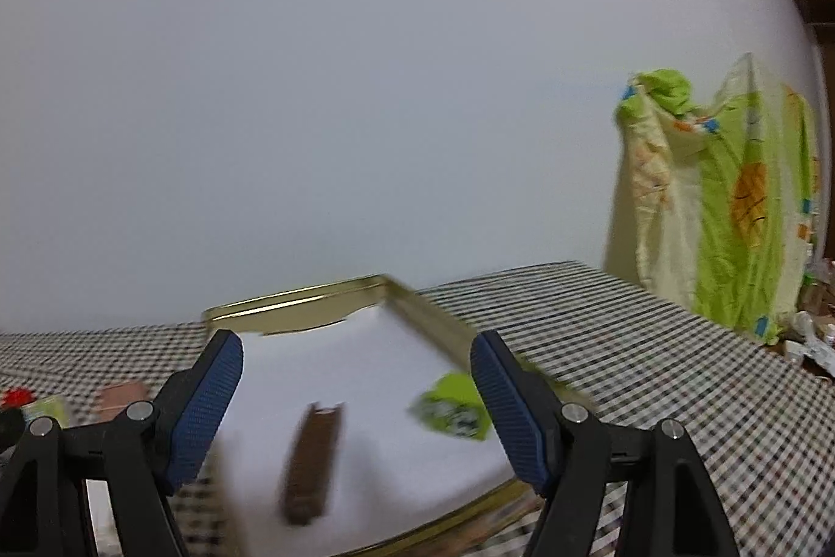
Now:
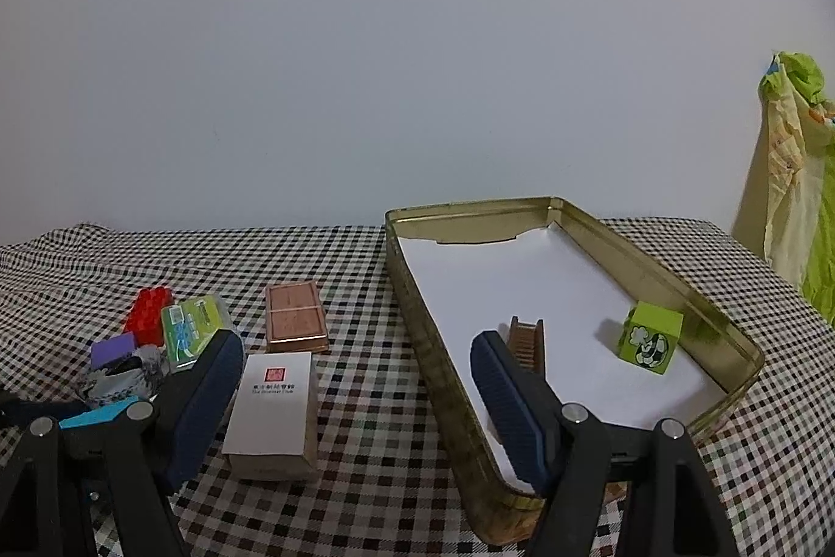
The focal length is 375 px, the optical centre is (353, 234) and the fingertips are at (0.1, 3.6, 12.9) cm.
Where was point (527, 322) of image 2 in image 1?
[326, 407]
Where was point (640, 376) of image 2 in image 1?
[457, 446]
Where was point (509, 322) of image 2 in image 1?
[307, 409]
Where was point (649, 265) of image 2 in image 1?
[463, 331]
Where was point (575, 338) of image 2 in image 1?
[384, 416]
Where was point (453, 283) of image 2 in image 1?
[271, 375]
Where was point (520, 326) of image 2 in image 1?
[318, 412]
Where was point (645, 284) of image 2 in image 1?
[464, 350]
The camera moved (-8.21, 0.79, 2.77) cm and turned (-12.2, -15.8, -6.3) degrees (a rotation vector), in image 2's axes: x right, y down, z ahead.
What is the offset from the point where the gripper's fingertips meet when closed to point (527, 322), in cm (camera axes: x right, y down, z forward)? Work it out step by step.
Same point in image 1: (326, 407)
Lens distortion: too large to triangulate
Depth by eye ≈ 26.8 cm
Right of the camera ≈ 13.8 cm
Down from the camera ≈ 7.0 cm
From the fingertips = (right, down, depth) − fingertips = (13.8, 7.0, 26.8) − (0.1, 3.6, 12.9) = (13.7, 3.4, 13.9) cm
Would the fingertips close on that exact spot? no
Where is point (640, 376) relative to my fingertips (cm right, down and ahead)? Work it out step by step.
Same point in image 1: (457, 446)
Lens distortion: too large to triangulate
Depth by eye ≈ 18.7 cm
Right of the camera ≈ 19.8 cm
Down from the camera ≈ 9.8 cm
From the fingertips = (right, down, depth) − fingertips = (19.8, 9.8, 18.7) − (0.1, 3.6, 12.9) = (19.7, 6.2, 5.8) cm
Would the fingertips close on that exact spot? no
